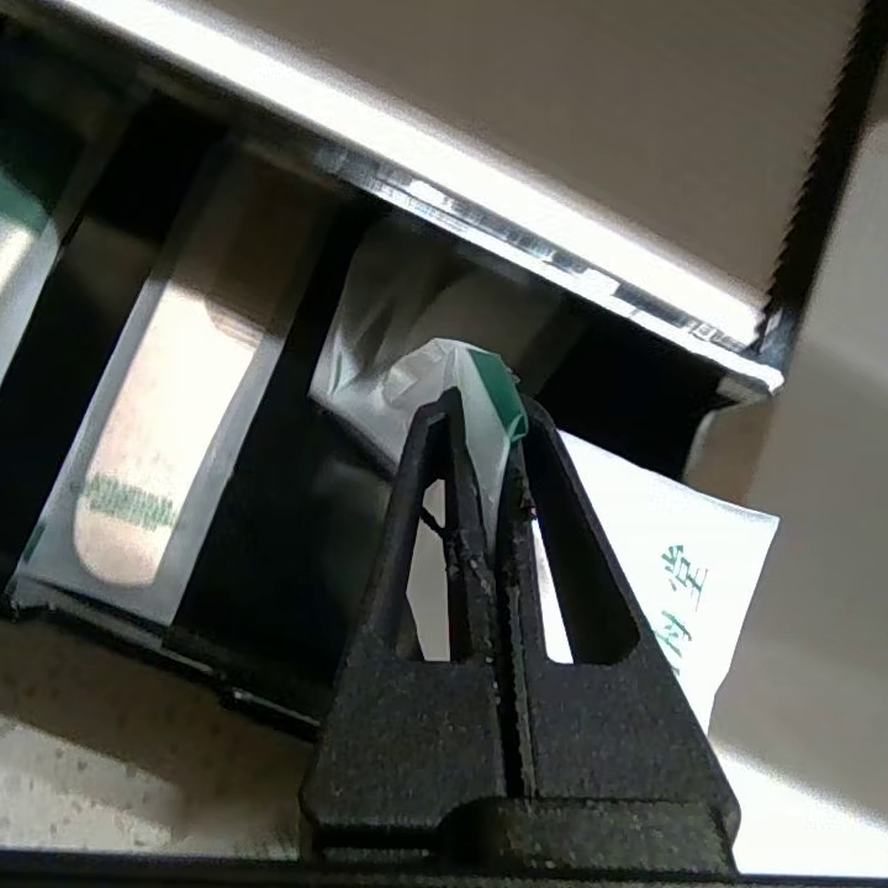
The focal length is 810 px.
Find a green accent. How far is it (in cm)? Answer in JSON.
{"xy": [112, 497], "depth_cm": 19.5}
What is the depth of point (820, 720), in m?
0.322
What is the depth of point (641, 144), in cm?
18.6
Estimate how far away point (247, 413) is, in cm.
20.3
